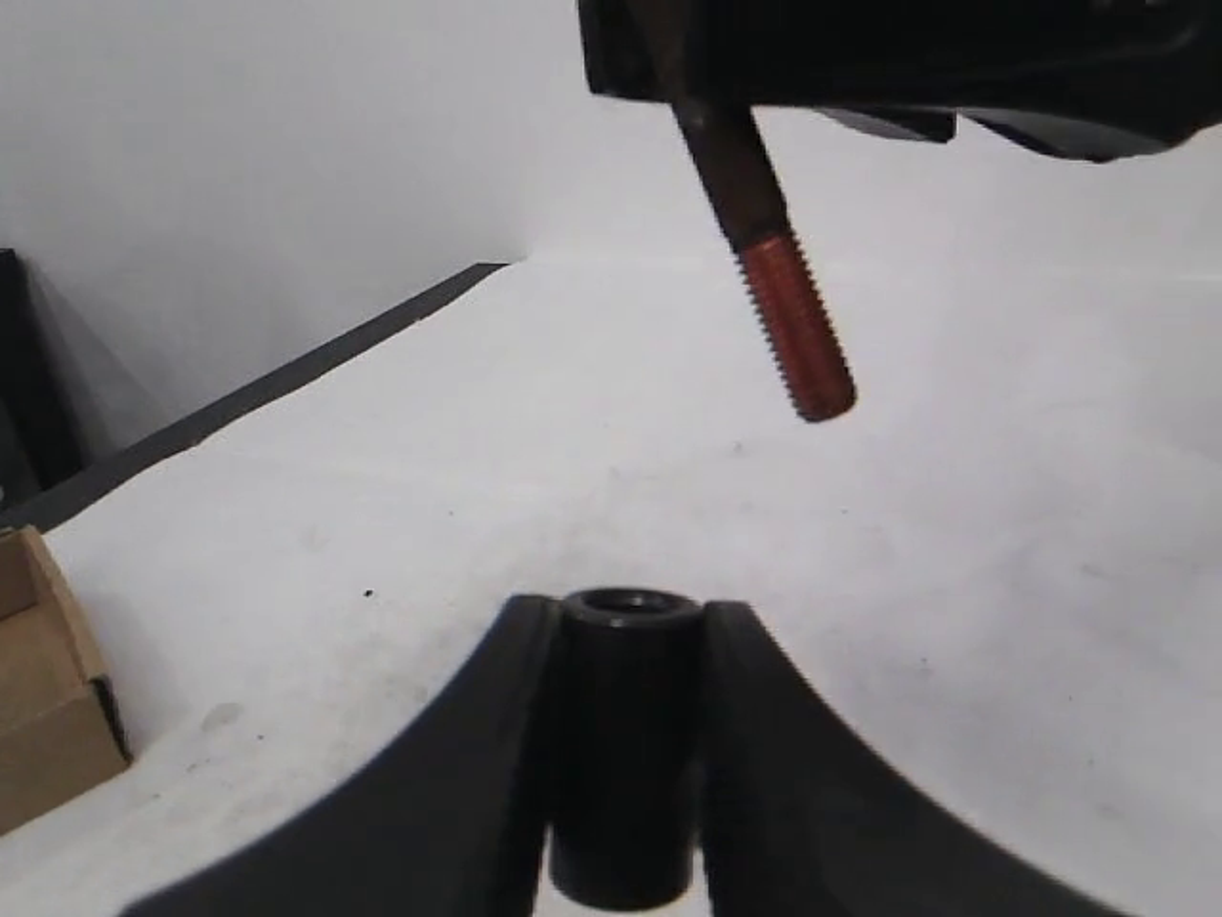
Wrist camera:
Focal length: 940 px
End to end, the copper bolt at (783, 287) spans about 1.1 in.
